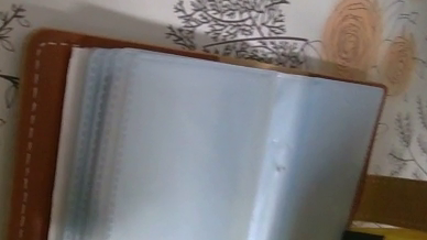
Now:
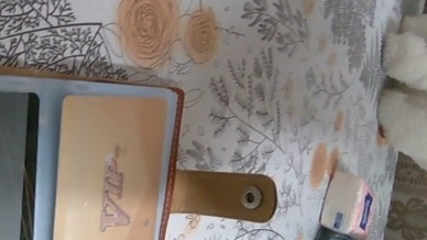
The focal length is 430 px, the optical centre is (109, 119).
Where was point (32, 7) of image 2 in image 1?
[249, 14]
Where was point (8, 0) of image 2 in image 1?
[230, 5]
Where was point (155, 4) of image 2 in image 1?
[360, 25]
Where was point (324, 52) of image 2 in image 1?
out of view
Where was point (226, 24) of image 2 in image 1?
[424, 55]
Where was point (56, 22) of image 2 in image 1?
[267, 33]
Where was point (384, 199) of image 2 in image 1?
out of view
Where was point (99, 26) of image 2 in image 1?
[304, 43]
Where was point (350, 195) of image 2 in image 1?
out of view
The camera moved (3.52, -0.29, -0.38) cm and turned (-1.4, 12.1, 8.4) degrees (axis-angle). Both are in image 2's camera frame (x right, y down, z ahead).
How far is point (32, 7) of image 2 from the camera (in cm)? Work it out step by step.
Match in image 1: (249, 14)
Lens distortion: small
Without the rotation = (249, 14) rotated by (1.4, -12.1, -8.4) degrees = (138, -5)
Parallax in x = 138 - 32 = 106 px
Pixels from centre = 138 - 109 = 29 px
Depth = (focal length * move right - pixels from centre * move ahead) / parallax = (430 * 3.52 - 29 * (-0.38)) / 106 = (1513.6 - (-11.02)) / 106 = 1524.62 / 106 = 14.4 cm
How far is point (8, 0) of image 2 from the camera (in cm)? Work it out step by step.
Match in image 1: (230, 5)
Lens distortion: small
Without the rotation = (230, 5) rotated by (1.4, -12.1, -8.4) degrees = (119, -12)
Parallax in x = 119 - 8 = 111 px
Pixels from centre = 119 - 109 = 10 px
Depth = (focal length * move right - pixels from centre * move ahead) / parallax = (430 * 3.52 - 10 * (-0.38)) / 111 = (1513.6 - (-3.8)) / 111 = 1517.4 / 111 = 13.7 cm
